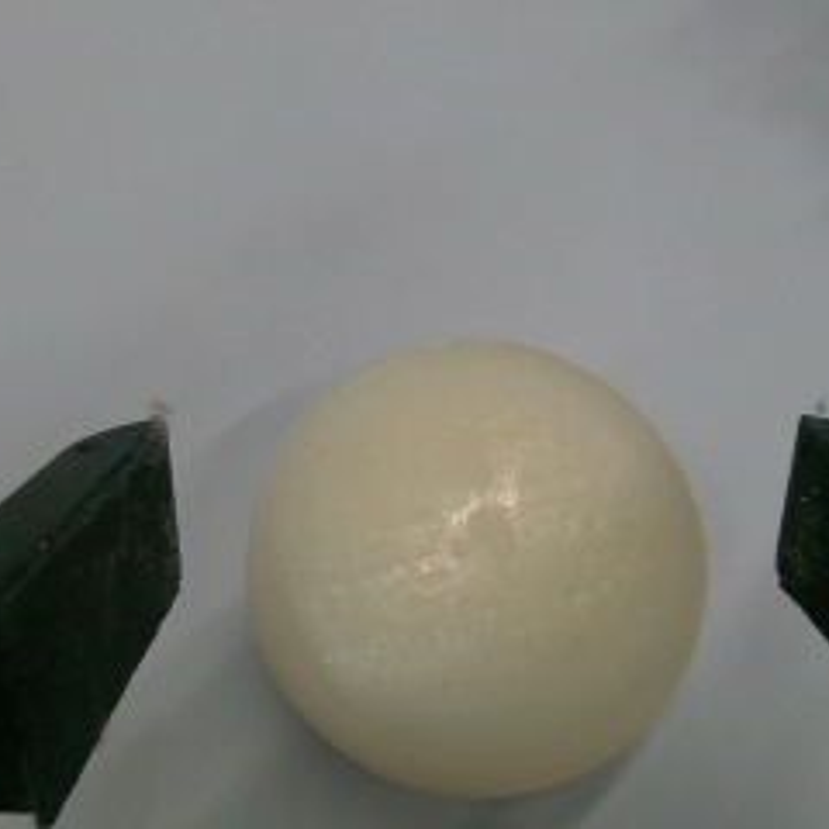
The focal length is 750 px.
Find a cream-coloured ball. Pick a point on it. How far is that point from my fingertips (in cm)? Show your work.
Where the fingertips would meet: pixel (464, 464), depth ≈ 11.4 cm
Cream-coloured ball: pixel (478, 550), depth ≈ 10.0 cm
Ahead = object depth - fingertip depth = 10.0 - 11.4 = -1.4 cm
Right of the fingertips ≈ 0.1 cm
Down from the fingertips ≈ 1.1 cm
Distance = √(ahead² + right² + down²) = √((-1.4)² + 0.1² + 1.1²) = 1.8 cm
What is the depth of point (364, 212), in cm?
18.0
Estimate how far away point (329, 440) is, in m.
0.109
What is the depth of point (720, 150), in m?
0.196
